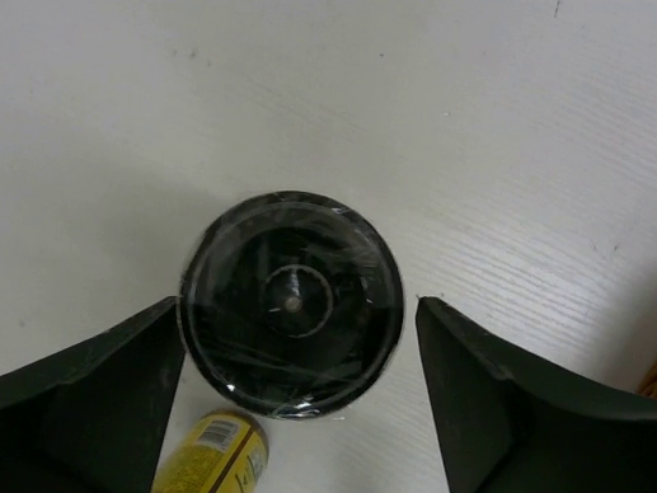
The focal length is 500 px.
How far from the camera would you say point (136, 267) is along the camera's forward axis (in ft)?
0.88

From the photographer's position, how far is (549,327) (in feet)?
0.86

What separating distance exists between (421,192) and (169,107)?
0.476 feet

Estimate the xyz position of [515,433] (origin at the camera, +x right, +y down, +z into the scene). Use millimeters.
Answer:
(29, 30, 78)

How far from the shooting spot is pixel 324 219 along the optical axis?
5.27 inches

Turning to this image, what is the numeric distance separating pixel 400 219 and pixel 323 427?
119mm

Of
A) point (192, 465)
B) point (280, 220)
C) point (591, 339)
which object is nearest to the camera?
point (280, 220)

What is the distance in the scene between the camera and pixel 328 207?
0.14 m

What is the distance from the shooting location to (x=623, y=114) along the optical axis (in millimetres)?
263

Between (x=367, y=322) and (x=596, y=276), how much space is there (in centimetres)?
18.3

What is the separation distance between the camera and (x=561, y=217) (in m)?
0.26

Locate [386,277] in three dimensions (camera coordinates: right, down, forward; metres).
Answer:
(0.016, 0.008, 0.132)

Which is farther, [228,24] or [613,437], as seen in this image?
[228,24]

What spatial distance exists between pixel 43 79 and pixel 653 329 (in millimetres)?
358

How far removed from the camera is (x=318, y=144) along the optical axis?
0.879ft

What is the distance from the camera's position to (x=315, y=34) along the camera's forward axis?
0.885 feet

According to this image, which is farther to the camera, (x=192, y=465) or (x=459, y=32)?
(x=459, y=32)

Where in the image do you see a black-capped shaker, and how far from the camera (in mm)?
(291, 304), 133 mm
